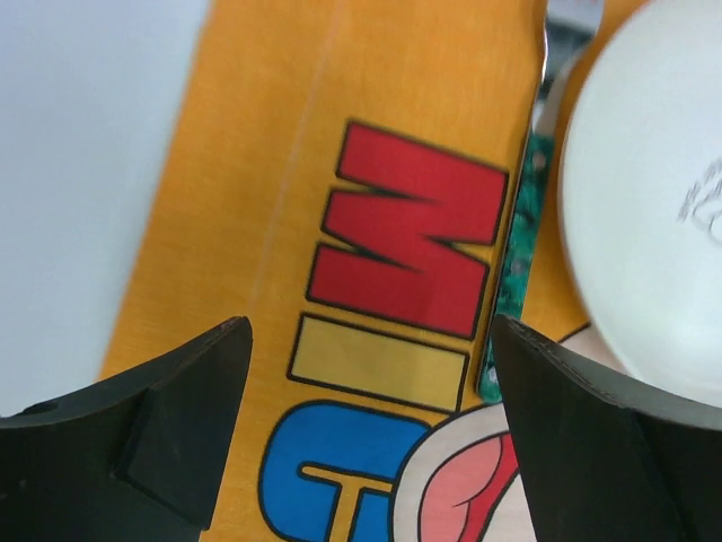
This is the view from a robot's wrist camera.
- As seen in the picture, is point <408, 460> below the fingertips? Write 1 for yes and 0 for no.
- 1.
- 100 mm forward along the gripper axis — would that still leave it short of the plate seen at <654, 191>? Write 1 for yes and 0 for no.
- 0
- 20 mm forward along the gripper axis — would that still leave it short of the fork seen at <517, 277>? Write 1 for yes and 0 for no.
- 1
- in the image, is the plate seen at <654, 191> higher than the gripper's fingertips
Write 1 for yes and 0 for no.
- 1.
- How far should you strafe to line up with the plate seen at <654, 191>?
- Around 13.0 cm right.
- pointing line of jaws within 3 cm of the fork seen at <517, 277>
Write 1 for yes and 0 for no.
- 0
